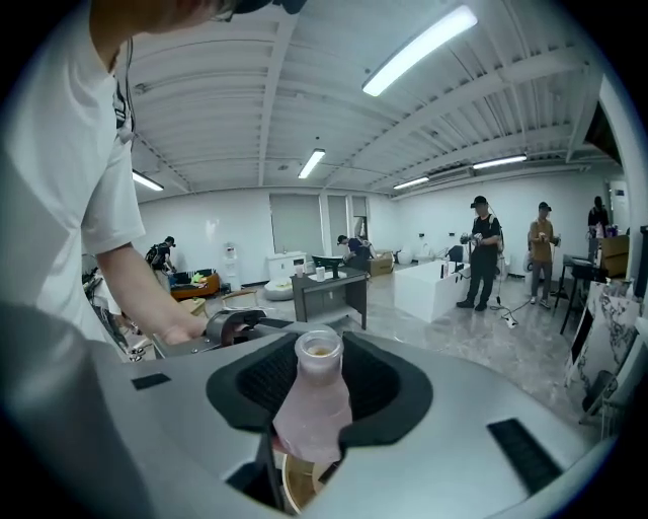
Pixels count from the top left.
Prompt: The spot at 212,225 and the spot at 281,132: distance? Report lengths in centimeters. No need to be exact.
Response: 291 cm

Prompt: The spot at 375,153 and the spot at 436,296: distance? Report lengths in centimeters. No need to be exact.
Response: 266 cm

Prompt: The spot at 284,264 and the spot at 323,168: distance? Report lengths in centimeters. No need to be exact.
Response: 266 cm

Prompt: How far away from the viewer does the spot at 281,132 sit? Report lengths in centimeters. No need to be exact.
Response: 196 cm

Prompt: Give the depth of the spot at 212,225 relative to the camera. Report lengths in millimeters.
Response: 3450 mm

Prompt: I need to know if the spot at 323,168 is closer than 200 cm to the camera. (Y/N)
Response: N

